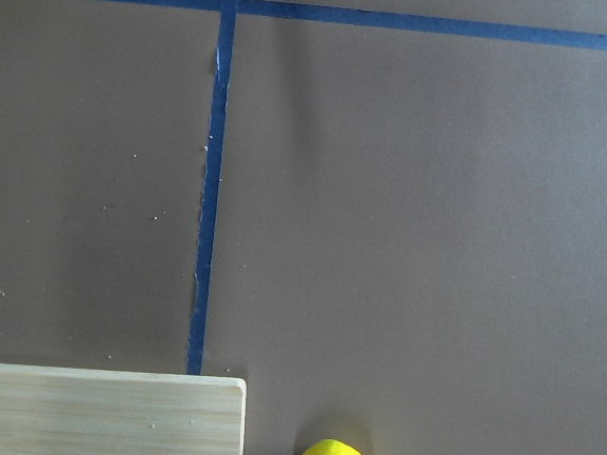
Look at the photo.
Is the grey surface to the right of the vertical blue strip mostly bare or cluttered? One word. Bare
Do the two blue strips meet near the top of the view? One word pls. Yes
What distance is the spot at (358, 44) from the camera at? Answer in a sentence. The distance from the camera to the spot at (358, 44) is 323 millimeters.
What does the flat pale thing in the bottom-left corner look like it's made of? It looks like light-coloured wood or bamboo.
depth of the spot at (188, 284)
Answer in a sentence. The camera depth at the spot at (188, 284) is 324 millimeters.
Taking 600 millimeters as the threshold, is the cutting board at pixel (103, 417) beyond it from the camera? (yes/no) no
